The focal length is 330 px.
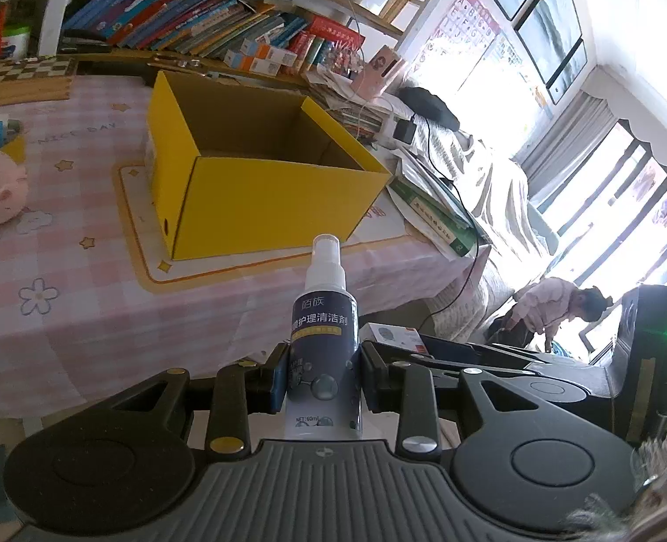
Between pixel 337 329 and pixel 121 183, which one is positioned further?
pixel 121 183

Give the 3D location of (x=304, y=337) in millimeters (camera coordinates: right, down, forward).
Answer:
(-12, 28, 135)

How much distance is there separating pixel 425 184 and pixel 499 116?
2.006 meters

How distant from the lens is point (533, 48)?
5.053 feet

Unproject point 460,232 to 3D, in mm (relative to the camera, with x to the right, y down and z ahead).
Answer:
(258, -77, 627)

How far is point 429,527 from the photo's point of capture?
1.51 inches

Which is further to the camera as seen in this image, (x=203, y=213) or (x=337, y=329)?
(x=203, y=213)

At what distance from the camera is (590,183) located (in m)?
2.824

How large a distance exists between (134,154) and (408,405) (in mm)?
440

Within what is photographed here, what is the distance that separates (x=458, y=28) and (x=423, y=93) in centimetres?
43.6

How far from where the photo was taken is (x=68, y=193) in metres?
0.263

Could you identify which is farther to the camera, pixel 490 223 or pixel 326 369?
pixel 490 223

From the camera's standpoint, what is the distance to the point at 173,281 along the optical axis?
273 mm

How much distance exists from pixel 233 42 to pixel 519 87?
7.205 ft

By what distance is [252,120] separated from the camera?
1.440ft

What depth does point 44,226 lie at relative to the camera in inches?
8.85

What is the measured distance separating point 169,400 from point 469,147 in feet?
6.594

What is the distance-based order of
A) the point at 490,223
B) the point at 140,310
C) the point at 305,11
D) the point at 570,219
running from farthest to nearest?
1. the point at 570,219
2. the point at 490,223
3. the point at 305,11
4. the point at 140,310

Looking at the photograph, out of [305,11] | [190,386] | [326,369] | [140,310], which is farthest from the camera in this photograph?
[305,11]

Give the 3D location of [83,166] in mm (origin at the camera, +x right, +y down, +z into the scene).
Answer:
(-301, -128, 297)

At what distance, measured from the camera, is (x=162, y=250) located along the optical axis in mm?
288

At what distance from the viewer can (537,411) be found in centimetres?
6.5

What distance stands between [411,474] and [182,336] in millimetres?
297
